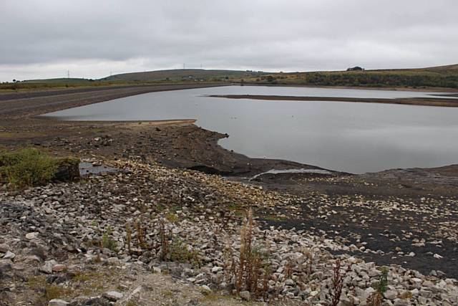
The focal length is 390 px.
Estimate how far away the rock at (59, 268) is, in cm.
618.4
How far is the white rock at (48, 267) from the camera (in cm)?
612.7
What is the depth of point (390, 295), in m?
6.54
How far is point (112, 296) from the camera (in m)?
5.50
